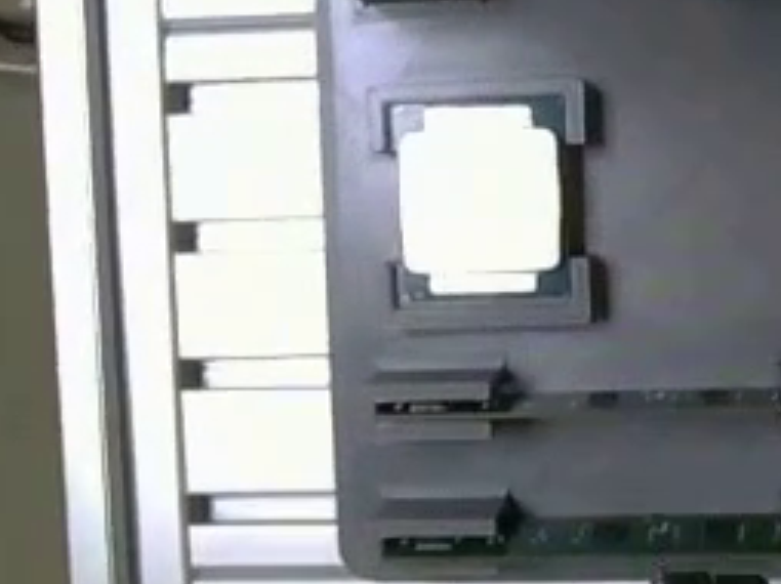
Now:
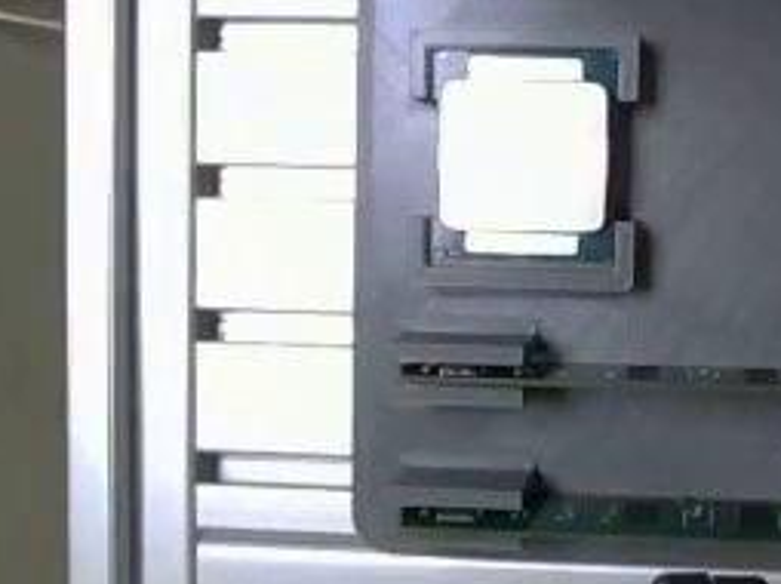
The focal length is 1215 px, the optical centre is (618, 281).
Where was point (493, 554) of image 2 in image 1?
[473, 579]
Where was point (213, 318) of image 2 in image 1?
[197, 367]
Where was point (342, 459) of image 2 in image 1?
[326, 494]
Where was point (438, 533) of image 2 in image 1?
[418, 562]
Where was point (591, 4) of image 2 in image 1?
[537, 53]
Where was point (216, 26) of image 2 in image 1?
[185, 90]
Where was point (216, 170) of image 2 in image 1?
[192, 227]
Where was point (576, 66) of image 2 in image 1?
[525, 112]
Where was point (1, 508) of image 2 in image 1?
[9, 547]
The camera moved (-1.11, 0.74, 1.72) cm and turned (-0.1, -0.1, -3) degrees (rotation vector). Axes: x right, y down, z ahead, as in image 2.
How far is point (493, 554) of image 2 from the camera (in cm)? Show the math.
Match in image 1: (473, 579)
Lens distortion: small
With the camera's turn undone = (473, 579) rotated by (0.1, 0.1, 3) degrees = (460, 569)
Shift in x = 460 - 493 = -33 px
Pixels from centre = 460 - 618 = -158 px
Depth = (focal length * move right - pixels from centre * move ahead) / shift = (1215 * (-1.11) - (-158) * 1.72) / (-33) = (-1348.65 - (-271.76)) / (-33) = -1076.89 / (-33) = 32.6 cm
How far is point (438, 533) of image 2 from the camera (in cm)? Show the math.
Match in image 1: (418, 562)
Lens distortion: small
With the camera's turn undone = (418, 562) rotated by (0.1, 0.1, 3) degrees = (406, 549)
Shift in x = 406 - 438 = -32 px
Pixels from centre = 406 - 618 = -212 px
Depth = (focal length * move right - pixels from centre * move ahead) / shift = (1215 * (-1.11) - (-212) * 1.72) / (-32) = (-1348.65 - (-364.64)) / (-32) = -984.01 / (-32) = 30.8 cm
